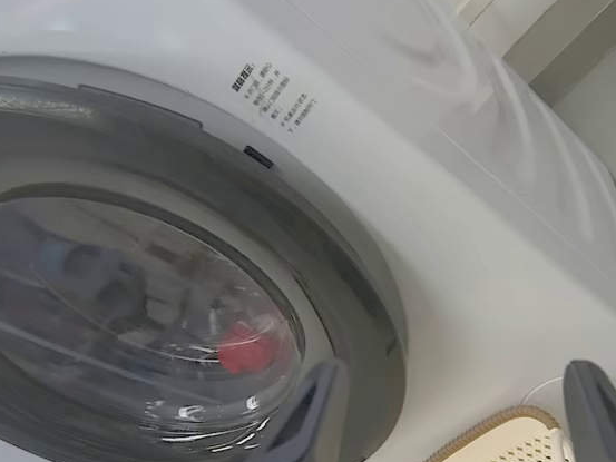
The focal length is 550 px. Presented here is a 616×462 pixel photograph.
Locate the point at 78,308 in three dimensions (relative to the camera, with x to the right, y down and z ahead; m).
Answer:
(-0.213, 0.078, 0.574)

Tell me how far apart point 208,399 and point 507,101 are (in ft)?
1.49

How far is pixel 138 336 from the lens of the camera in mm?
611

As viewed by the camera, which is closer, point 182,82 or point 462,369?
point 182,82

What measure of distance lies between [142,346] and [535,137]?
478 millimetres

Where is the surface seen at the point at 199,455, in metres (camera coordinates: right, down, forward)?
(-0.109, 0.233, 0.575)

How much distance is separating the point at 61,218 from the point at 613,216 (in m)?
0.55

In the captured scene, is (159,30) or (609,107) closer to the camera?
(159,30)

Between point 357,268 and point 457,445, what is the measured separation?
0.916 feet

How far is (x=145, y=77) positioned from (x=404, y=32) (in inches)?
8.67

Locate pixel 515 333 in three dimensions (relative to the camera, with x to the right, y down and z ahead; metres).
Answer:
(0.176, 0.089, 0.438)

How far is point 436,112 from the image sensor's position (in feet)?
1.36

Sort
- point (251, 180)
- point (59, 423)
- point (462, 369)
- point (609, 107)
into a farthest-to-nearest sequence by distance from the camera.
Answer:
point (609, 107) → point (59, 423) → point (462, 369) → point (251, 180)

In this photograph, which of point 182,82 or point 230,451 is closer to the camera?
point 182,82

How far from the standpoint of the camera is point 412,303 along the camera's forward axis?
0.44 metres

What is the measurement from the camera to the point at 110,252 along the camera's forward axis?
51.2 centimetres

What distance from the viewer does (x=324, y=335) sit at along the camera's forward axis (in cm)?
41.6

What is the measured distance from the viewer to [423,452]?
0.56 m

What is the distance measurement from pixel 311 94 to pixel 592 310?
0.28m

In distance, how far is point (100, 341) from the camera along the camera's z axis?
23.78 inches

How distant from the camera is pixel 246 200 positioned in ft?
1.16

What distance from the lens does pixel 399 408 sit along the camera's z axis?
451 millimetres

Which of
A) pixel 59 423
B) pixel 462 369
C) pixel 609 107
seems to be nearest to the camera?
pixel 462 369
